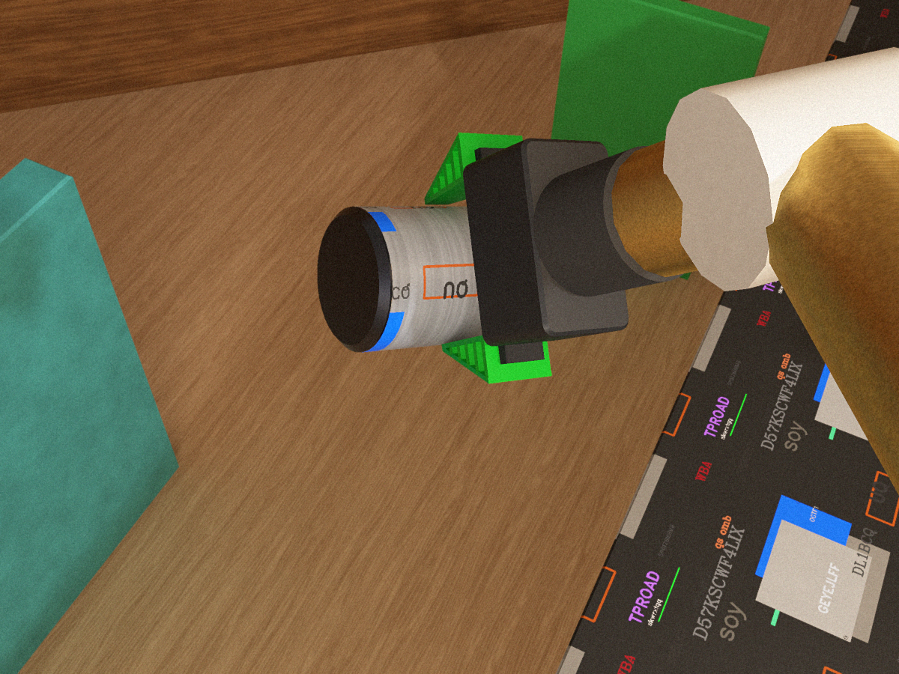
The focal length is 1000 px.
<question>I need to know which of the can at pixel column 398, row 277 and pixel column 113, row 391 is farther from the camera.</question>
<answer>pixel column 113, row 391</answer>
<question>Give me the range from the camera to pixel column 280, row 249. [millimetres]</question>
<answer>2189</answer>
<question>Camera distance of pixel column 214, row 470? [millimetres]</question>
<answer>1842</answer>
<question>Pixel column 657, row 257 — depth? [millimetres]</question>
<answer>379</answer>
<question>Checking: how far is pixel column 897, row 500 from my camera right now? [millimetres]</question>
<answer>772</answer>
